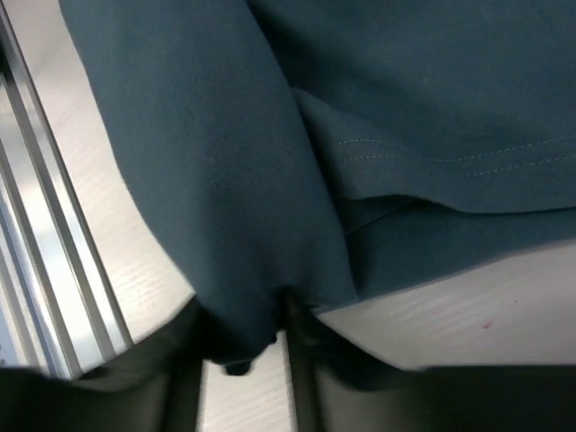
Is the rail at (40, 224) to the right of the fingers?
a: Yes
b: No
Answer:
b
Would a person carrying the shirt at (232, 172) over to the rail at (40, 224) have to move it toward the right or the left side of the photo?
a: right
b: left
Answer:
b
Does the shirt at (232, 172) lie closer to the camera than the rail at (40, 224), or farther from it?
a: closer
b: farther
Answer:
a
